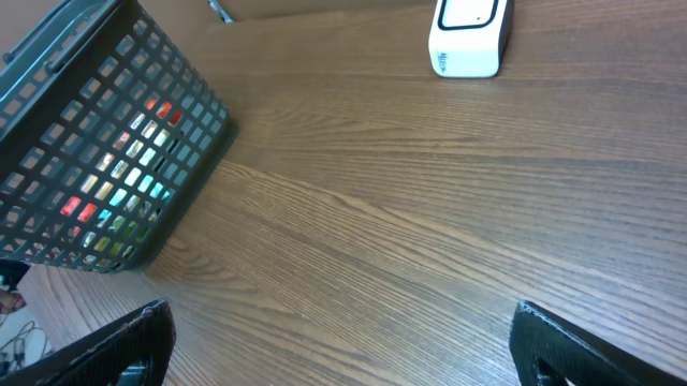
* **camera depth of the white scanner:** 0.429 m.
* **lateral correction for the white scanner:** Right.
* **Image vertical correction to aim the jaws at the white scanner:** Up.
